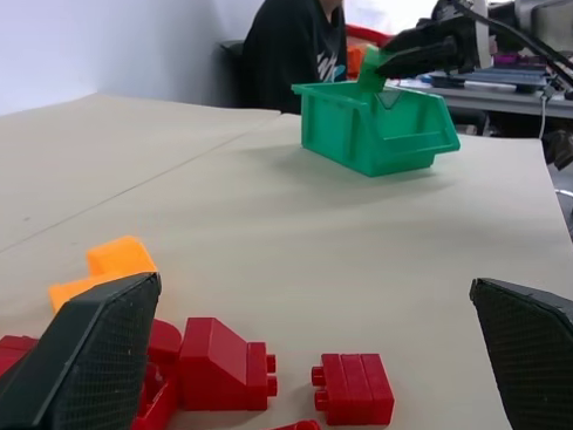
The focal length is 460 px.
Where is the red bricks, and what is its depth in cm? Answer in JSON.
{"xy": [355, 388], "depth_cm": 19.8}
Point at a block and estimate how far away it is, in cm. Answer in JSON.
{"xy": [373, 68], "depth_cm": 51.6}
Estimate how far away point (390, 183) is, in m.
0.483
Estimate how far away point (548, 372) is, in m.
0.074
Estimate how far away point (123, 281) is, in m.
0.092
